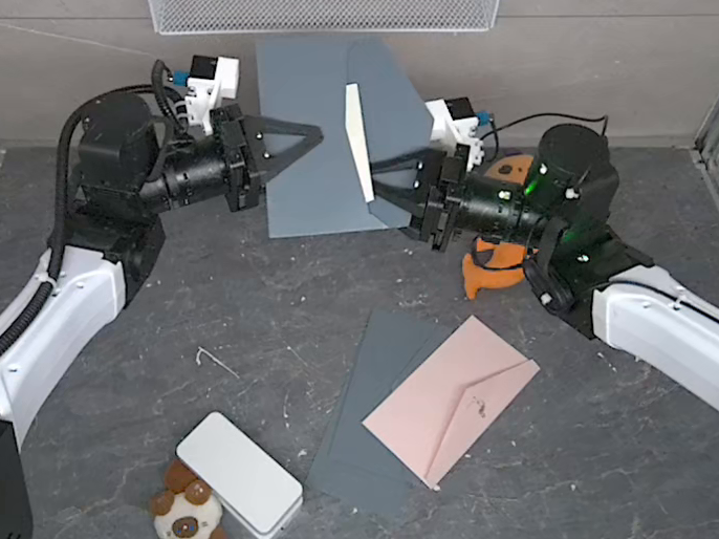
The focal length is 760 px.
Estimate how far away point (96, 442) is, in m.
0.924
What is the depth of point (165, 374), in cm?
97.6
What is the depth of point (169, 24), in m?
0.972
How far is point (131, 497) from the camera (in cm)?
88.1
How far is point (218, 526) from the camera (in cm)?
82.8
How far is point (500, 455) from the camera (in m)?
0.910
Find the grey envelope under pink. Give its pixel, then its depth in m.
(355, 461), 0.902 m
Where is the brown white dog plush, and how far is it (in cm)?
(189, 514), 82.8 cm
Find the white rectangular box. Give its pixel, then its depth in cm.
(257, 488), 83.3 cm
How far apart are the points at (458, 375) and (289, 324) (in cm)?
22.9
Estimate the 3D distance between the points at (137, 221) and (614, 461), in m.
0.635
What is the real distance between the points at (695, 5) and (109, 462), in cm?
99.2
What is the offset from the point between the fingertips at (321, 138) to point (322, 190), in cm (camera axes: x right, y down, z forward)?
0.1, 5.0, -2.6
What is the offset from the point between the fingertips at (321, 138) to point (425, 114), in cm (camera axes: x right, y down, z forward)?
10.2, -2.5, 1.4
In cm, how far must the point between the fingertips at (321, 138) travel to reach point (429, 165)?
10.9
